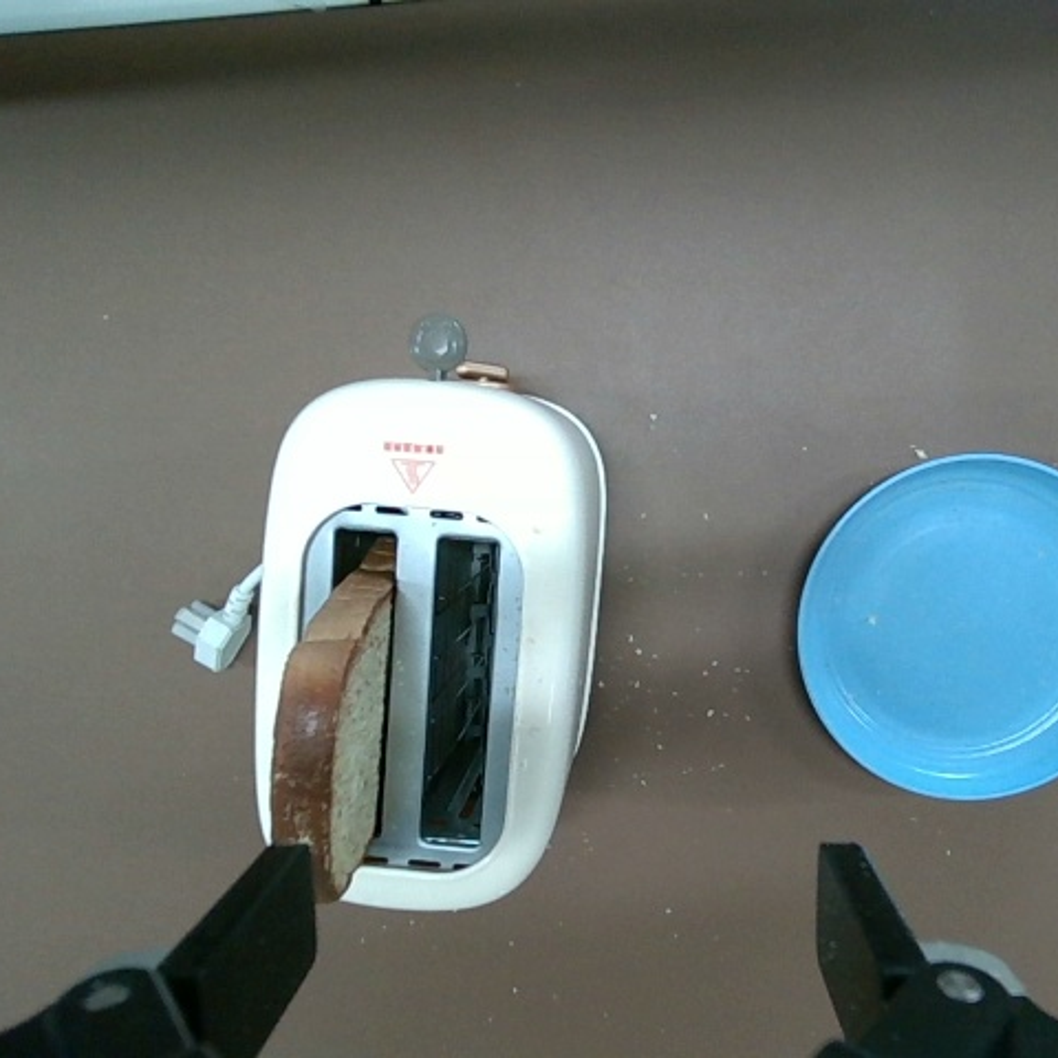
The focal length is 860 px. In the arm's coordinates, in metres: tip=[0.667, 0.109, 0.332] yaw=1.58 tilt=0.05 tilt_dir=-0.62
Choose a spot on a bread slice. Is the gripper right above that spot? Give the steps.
Bread slice: at (329, 732)
Where the gripper would land: (621, 572)
Error right in the image ≈ -0.086 m
Error up in the image ≈ -0.010 m
Image right, in the arm's axes = (cos(yaw), sin(yaw)) = (cos(1.58), sin(1.58)) = (-0.009, 1.000)
Image up, in the arm's axes = (-sin(yaw), cos(yaw)) = (-1.000, -0.009)
Move = error right × image right + error up × image up = -0.086 × (-0.009, 1.000) + (-0.010) × (-1.000, -0.009) = (0.011, -0.086) m
New position = tip + move = (0.667, 0.109) + (0.011, -0.086) = (0.678, 0.023) m
Length of the move = √(0.011² + (-0.086)²) = 0.087 m
Lined up (within 0.02 m)? 0.087 ≥ 0.02, so no
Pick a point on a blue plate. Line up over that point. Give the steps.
Blue plate: at (975, 627)
Where the gripper would land: (621, 572)
Error right in the image ≈ 0.205 m
Error up in the image ≈ -0.035 m
Image right, in the arm's axes = (cos(yaw), sin(yaw)) = (cos(1.58), sin(1.58)) = (-0.009, 1.000)
Image up, in the arm's axes = (-sin(yaw), cos(yaw)) = (-1.000, -0.009)
Move = error right × image right + error up × image up = 0.205 × (-0.009, 1.000) + (-0.035) × (-1.000, -0.009) = (0.033, 0.205) m
New position = tip + move = (0.667, 0.109) + (0.033, 0.205) = (0.700, 0.314) m
Length of the move = √(0.033² + 0.205²) = 0.208 m
Lined up before moving (within 0.02 m)? 0.208 ≥ 0.02, so no
